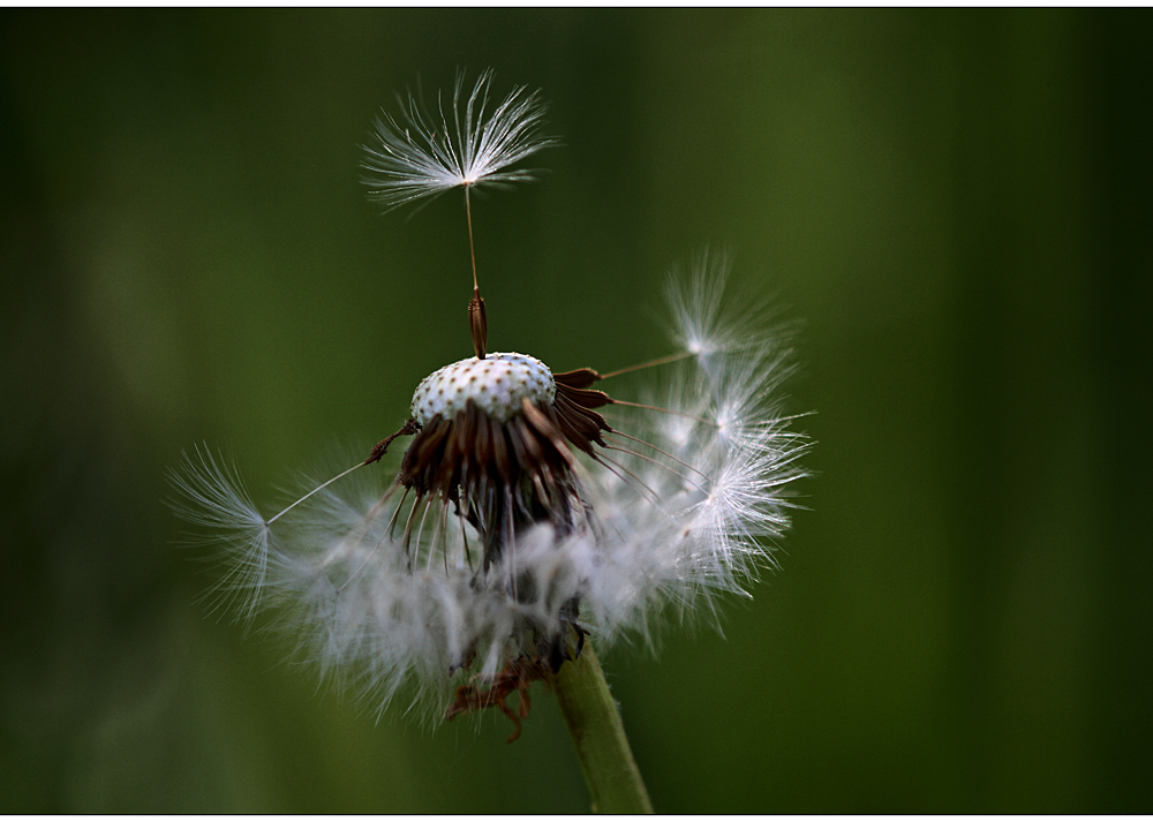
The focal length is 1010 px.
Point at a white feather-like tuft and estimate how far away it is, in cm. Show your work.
Pixel: (453, 143)
Opposite edges: (366, 168), (543, 115)
Span in pixels = √((543 − 366)² + (168 − 115)²) = 185 px
Physical span ≈ 1.2 cm
Depth = focal length × physical span ÷ span in pixels = 1010 × 1.2 ÷ 185 = 6.6 cm
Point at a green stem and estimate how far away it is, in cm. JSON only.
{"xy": [600, 737], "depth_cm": 5.3}
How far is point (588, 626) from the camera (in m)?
0.056
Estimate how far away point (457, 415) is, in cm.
5.2
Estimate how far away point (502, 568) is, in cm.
5.4
